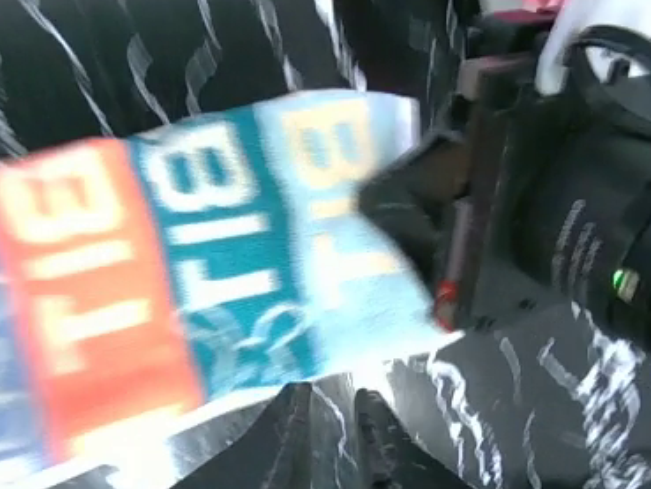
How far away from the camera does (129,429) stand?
278 millimetres

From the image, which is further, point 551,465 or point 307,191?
point 551,465

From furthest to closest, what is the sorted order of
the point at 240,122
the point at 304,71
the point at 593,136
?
the point at 304,71
the point at 240,122
the point at 593,136

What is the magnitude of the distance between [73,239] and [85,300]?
25 mm

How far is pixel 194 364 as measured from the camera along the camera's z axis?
28.3cm

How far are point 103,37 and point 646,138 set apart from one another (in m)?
0.247

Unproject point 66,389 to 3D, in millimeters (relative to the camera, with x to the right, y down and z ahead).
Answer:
(-104, 58, 273)

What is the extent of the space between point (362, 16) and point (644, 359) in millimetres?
296

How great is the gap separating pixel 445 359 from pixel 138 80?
221 millimetres

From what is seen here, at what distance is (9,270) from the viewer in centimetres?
27.1

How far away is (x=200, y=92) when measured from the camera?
1.133 feet

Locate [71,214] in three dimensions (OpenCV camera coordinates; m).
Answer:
(-0.102, -0.012, 0.281)

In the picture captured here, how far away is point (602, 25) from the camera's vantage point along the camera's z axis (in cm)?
18.0

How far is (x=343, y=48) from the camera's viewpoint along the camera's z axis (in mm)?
384

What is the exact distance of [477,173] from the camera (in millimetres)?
196

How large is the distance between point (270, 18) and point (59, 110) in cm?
11.8

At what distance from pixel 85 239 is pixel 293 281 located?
0.086 m

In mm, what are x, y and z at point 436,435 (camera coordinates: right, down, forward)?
(64, 110, 386)

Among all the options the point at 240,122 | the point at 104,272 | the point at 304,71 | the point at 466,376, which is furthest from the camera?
the point at 466,376

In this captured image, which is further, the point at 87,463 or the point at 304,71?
the point at 304,71

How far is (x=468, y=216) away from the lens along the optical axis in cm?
20.5

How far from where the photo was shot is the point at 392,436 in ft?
0.360
